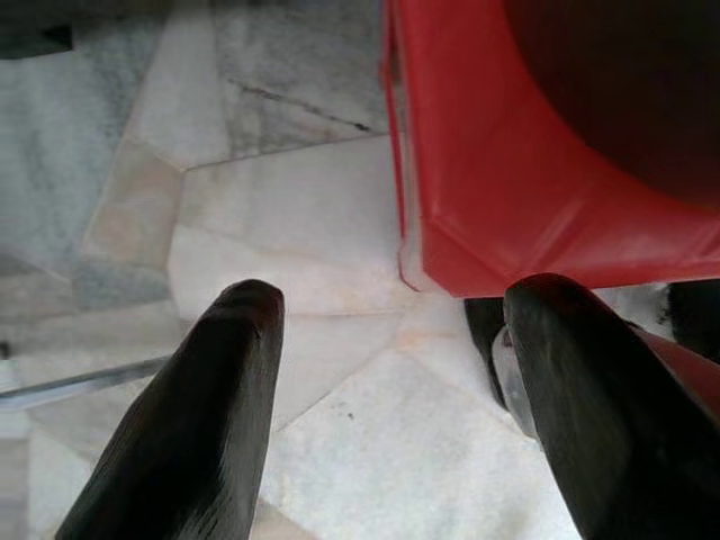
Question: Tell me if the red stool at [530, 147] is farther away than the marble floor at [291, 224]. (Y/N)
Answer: N

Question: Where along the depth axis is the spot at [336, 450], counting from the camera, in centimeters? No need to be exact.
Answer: 68 centimeters

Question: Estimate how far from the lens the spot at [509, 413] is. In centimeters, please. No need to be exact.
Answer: 64 centimeters

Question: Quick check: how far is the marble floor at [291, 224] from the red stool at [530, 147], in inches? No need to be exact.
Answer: 20 inches

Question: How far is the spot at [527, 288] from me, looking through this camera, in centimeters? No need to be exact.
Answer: 9 centimeters

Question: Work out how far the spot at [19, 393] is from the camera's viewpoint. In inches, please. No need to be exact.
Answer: 20 inches

